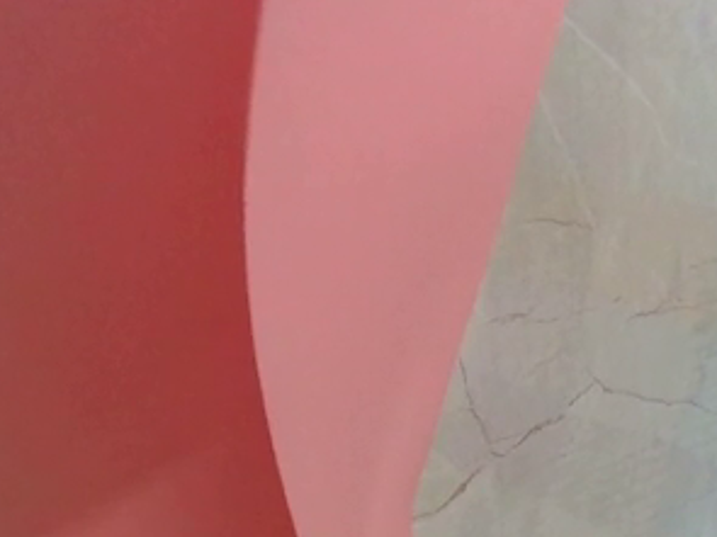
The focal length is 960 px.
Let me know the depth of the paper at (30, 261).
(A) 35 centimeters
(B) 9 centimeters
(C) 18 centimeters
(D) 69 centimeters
B

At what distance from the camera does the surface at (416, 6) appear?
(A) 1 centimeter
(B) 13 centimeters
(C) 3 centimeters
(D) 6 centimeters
B

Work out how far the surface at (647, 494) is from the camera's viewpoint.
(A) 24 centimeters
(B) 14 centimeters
A

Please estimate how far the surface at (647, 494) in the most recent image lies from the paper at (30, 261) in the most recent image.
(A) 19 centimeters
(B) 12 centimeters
A

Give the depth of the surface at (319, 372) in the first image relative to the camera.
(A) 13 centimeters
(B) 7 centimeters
A

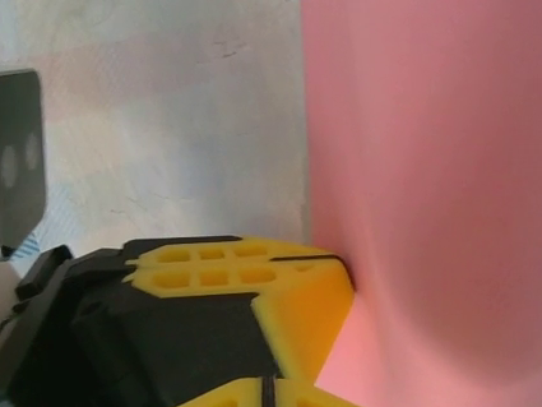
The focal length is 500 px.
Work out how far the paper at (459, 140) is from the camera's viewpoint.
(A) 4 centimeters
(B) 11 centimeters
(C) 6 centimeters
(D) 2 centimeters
B

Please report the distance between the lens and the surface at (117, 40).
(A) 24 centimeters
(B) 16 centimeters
A

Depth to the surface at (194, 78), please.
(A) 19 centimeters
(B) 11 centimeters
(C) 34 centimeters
A

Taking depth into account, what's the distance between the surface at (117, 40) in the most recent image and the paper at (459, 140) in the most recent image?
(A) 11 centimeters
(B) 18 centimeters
B

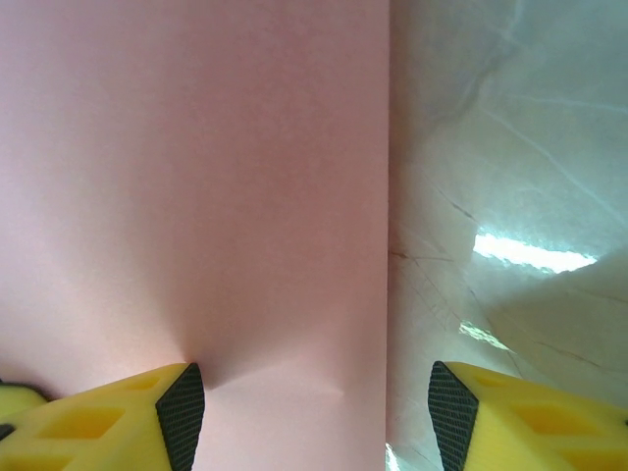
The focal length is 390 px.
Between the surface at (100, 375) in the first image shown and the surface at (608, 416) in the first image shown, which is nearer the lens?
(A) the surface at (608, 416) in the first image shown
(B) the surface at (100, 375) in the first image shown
B

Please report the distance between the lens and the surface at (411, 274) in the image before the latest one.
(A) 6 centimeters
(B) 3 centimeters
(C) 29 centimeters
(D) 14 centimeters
D

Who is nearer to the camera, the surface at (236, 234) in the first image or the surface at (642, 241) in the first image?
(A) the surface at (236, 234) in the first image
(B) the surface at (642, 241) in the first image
A

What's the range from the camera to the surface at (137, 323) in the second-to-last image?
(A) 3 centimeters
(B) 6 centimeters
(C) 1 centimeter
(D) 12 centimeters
D

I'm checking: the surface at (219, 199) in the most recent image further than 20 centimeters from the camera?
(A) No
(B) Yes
A

